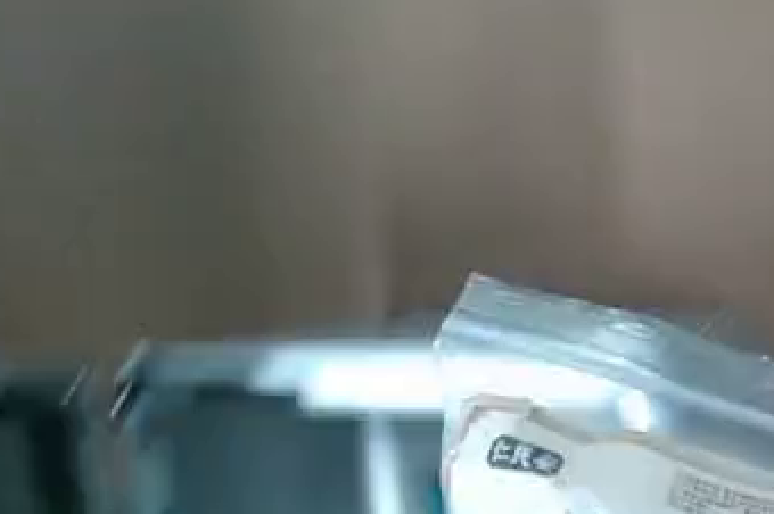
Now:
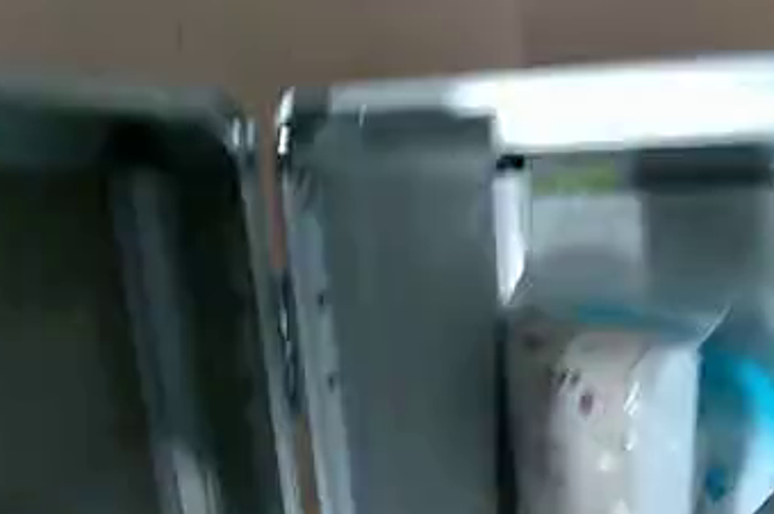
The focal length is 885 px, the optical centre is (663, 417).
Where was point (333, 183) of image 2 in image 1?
[166, 430]
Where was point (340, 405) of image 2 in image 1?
out of view
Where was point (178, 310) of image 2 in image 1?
out of view
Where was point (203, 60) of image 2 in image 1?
[97, 254]
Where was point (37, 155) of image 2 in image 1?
out of view
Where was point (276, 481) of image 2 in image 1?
out of view
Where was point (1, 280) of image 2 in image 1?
out of view
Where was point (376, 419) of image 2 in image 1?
out of view
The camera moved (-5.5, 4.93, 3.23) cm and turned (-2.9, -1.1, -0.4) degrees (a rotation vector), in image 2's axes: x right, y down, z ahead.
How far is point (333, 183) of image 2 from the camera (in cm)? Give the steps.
Same point in image 1: (166, 430)
Lens distortion: small
Corrected for the turn = (166, 430) rotated by (2.9, 1.1, 0.4) degrees = (188, 382)
Parallax in y = 382 − 183 = 199 px
Pixels from centre = 382 − 417 = -35 px
Depth = (focal length × move down − pixels from centre × move ahead) / parallax = (885 × 4.93 − (-35) × 3.23) / 199 = (4363.05 − (-113.05)) / 199 = 4476.1 / 199 = 22.5 cm
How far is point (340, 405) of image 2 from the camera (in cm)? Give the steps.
Same point in image 1: out of view, so can't triangulate
Depth ≈ 23.1 cm
